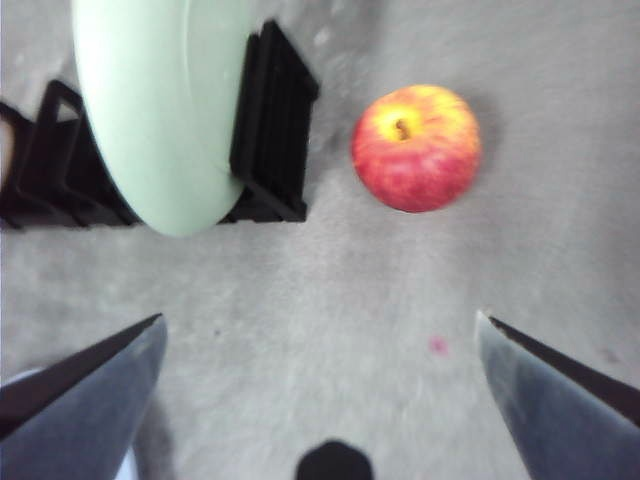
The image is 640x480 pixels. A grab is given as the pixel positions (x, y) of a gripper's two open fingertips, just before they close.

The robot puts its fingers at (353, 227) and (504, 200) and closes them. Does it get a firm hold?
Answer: No

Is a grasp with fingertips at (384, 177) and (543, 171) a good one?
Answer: No

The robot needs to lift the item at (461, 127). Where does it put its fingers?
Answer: [[351, 187], [489, 124]]

